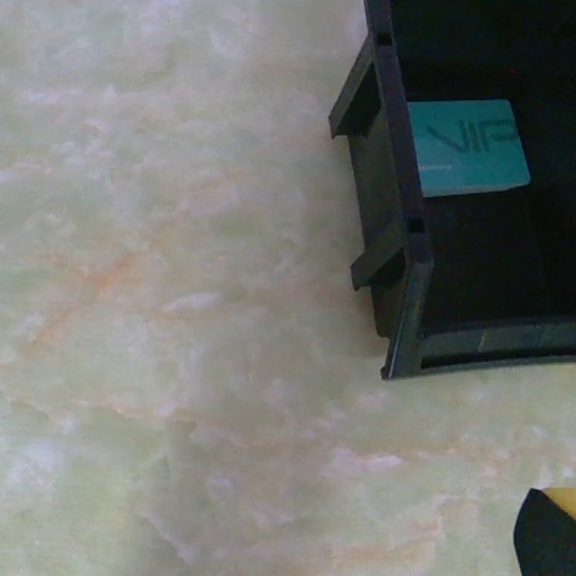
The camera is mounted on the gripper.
Relative to my fingertips, how far to the side is the teal card? (Unit: centimeters)
12.7 cm to the right
Does the black bin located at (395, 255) sit on the left-hand side of the gripper in this picture? Yes or no?
no
Is the gripper going to be short of the black bin even after moving 26 cm in the direction it points? Yes or no?
no
How far forward until the jaws are level with the teal card? (Unit: centimeters)
25.9 cm
